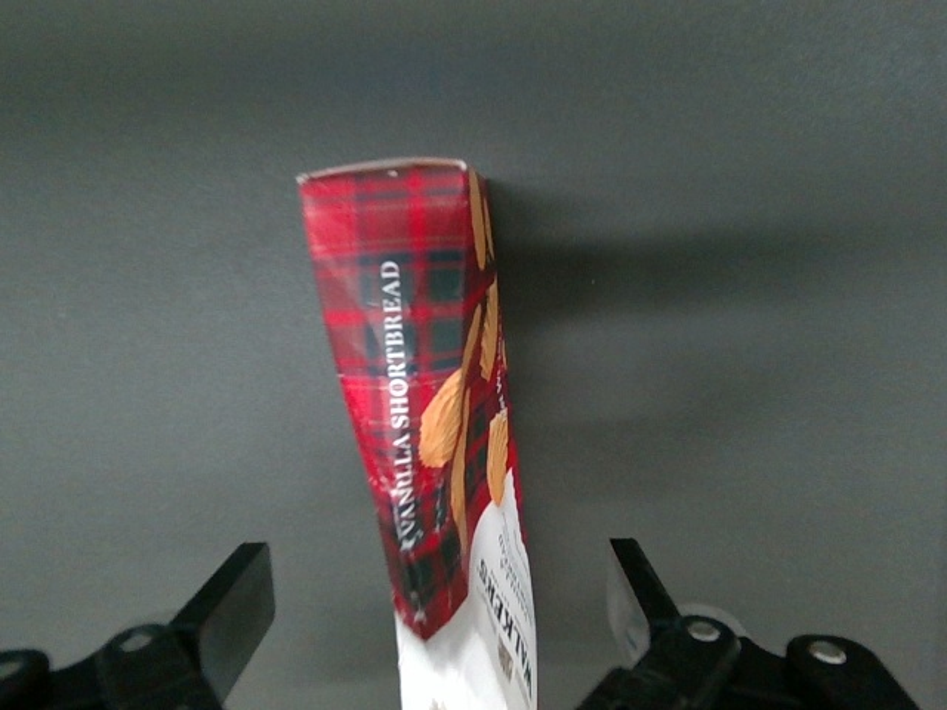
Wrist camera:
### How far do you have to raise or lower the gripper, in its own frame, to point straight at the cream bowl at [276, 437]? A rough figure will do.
Not in the image.

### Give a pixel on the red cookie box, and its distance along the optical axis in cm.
[407, 326], 13 cm

